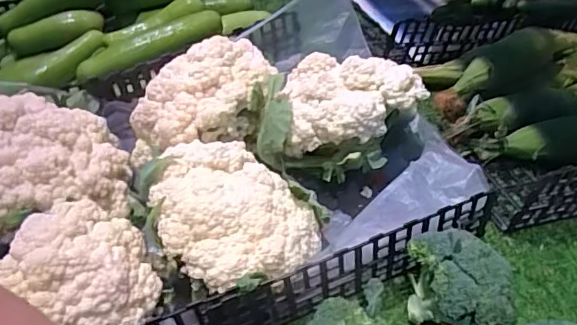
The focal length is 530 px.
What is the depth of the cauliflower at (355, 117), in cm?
73.7
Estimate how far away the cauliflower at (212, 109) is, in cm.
75.6
